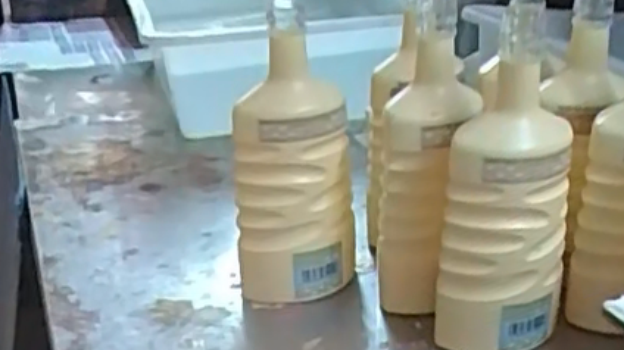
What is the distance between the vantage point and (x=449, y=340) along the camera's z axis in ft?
2.08

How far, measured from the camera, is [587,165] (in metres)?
0.64

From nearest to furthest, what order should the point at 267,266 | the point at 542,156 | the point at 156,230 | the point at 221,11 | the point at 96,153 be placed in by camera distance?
the point at 542,156, the point at 267,266, the point at 156,230, the point at 96,153, the point at 221,11

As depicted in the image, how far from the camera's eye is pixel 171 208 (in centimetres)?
89.0

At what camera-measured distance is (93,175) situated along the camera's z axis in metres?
0.94

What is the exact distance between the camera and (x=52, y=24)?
1.29 metres

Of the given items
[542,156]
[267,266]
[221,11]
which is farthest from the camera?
[221,11]

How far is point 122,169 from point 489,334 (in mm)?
500

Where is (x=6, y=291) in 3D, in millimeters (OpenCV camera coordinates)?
(-406, 156, 1119)

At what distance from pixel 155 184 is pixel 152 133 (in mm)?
151

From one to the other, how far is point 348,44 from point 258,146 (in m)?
0.36

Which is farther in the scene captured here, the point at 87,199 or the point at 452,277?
the point at 87,199

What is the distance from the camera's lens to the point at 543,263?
1.971ft

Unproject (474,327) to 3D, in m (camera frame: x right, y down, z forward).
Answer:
(0.125, 0.117, 0.622)

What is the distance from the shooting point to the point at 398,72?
70.9 cm

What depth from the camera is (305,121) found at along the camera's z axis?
2.114 feet

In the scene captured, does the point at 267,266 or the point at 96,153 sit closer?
the point at 267,266

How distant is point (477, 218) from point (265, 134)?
0.18m

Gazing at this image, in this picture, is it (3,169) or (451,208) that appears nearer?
(451,208)

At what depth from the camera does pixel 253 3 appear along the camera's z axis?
48.00 inches

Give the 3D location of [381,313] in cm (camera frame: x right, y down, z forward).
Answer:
(6.0, 12.0, 70.2)

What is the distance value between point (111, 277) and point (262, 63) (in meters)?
0.34

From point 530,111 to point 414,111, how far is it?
0.295ft
